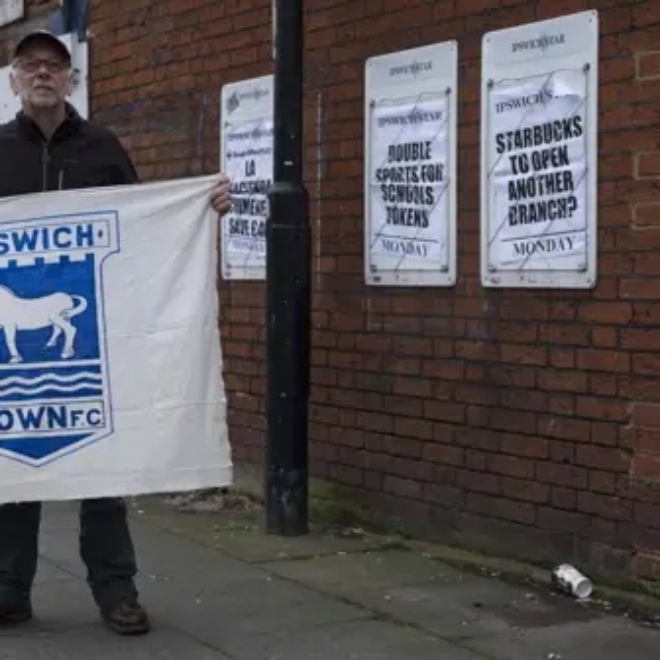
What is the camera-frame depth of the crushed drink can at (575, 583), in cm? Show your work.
Edge pixels: (552, 571), (592, 592)
Actual span parallel to the image plane ≈ 18.9 cm
Span in the image = √((592 − 552)² + (592 − 571)²) = 45 px
Focal length ≈ 1290 px
Distance = focal length × actual span ÷ span in the image = 1290 × 18.9 ÷ 45 = 541.8 cm
